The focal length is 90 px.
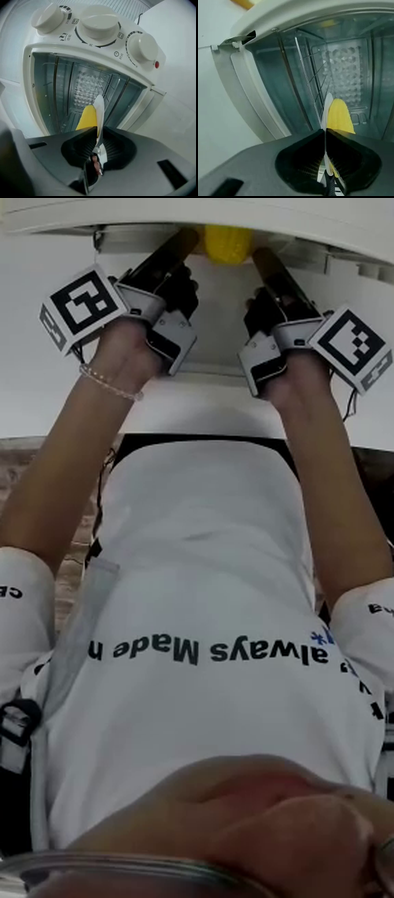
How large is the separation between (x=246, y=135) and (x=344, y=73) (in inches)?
12.48

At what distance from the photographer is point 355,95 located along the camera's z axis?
0.960 feet

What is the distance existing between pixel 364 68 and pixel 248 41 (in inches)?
12.76

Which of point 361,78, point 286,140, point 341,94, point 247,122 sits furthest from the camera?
point 341,94

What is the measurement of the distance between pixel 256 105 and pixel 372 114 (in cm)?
37.9

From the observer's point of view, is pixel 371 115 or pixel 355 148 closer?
pixel 355 148

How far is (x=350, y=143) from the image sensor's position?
62 mm

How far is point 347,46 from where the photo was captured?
21.4cm

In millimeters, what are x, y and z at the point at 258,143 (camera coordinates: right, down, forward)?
(-57, 65, 124)

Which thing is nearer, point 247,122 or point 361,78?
point 247,122

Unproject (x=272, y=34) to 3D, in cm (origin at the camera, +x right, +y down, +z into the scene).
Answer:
(-2.9, -6.5, 7.9)

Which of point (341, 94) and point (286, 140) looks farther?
point (341, 94)

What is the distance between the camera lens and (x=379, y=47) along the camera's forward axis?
0.14 metres

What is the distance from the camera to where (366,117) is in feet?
0.90

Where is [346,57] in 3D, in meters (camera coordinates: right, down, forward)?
(0.166, -0.137, 0.236)

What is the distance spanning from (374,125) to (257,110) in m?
0.37

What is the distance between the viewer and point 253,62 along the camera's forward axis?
0.10 m

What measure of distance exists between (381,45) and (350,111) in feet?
0.95

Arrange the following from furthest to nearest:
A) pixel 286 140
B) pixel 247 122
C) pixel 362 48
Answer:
pixel 362 48
pixel 247 122
pixel 286 140

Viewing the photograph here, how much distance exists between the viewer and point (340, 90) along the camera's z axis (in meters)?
0.31

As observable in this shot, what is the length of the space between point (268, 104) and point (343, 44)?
27.6 cm

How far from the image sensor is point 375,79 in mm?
202

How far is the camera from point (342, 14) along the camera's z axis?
0.05 metres
